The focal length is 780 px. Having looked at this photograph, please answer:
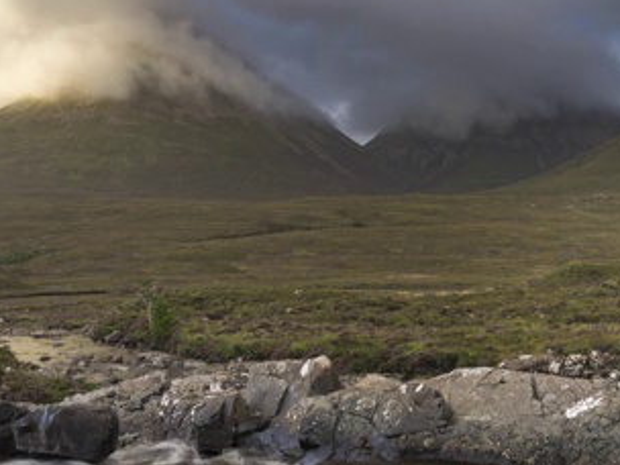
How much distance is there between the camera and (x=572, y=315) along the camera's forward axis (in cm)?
6448

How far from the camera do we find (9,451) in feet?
109

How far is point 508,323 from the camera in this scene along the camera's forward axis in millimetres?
63810

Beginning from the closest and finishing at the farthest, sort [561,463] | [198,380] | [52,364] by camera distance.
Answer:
1. [561,463]
2. [198,380]
3. [52,364]

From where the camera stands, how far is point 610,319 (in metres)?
60.0

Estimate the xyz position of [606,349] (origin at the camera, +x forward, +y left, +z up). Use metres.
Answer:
(46.02, -18.34, -7.26)

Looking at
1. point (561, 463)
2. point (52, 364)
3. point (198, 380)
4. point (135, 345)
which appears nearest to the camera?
point (561, 463)

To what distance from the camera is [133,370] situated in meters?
59.0

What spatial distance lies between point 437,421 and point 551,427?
15.5ft

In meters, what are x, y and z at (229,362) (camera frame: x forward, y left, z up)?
(61.98, 6.10, -10.13)

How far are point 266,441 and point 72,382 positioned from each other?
20.6 metres

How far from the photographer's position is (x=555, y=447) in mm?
27550

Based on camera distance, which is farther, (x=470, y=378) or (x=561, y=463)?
(x=470, y=378)

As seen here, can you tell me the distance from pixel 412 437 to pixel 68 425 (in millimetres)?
13802

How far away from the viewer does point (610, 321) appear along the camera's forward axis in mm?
59116

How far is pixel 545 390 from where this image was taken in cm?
3003

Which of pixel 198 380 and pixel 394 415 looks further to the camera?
pixel 198 380

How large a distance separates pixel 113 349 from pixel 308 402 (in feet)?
137

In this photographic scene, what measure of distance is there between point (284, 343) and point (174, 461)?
101 feet

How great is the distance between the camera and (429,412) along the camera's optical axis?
31.1 m

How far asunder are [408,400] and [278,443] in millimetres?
5815

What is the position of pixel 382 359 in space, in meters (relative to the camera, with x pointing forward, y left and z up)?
(54.12, -5.07, -8.93)

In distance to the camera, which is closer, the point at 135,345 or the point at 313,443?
the point at 313,443
